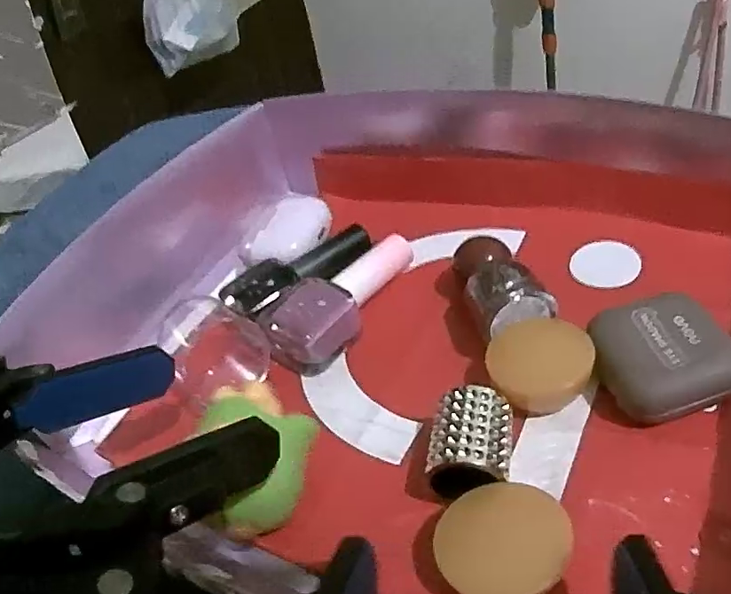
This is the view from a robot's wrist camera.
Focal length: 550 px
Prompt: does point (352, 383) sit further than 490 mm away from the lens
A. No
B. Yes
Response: A

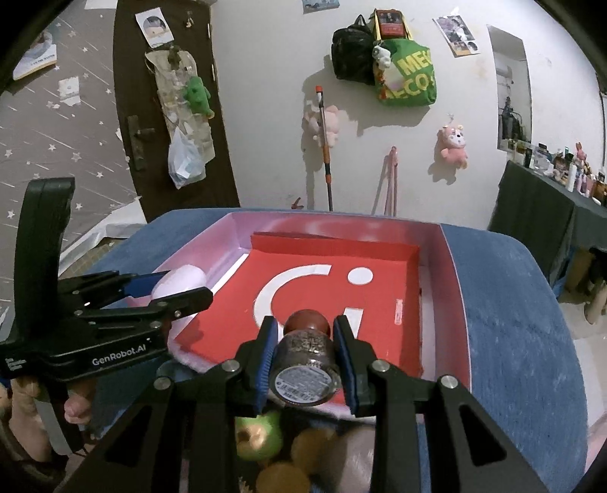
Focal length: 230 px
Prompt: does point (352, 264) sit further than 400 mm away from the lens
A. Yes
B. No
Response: B

